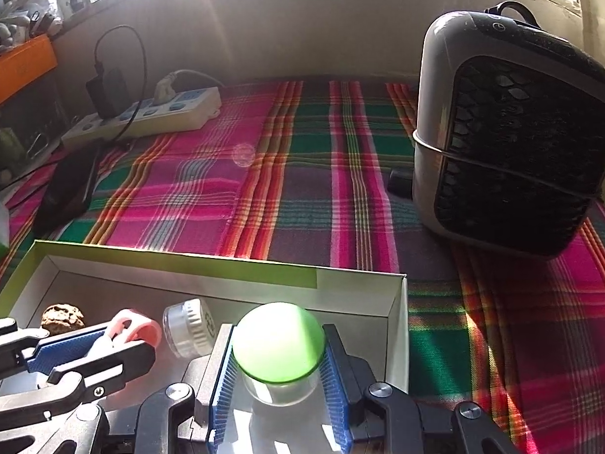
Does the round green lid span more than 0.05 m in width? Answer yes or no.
no
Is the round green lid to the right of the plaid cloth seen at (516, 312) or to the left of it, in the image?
left
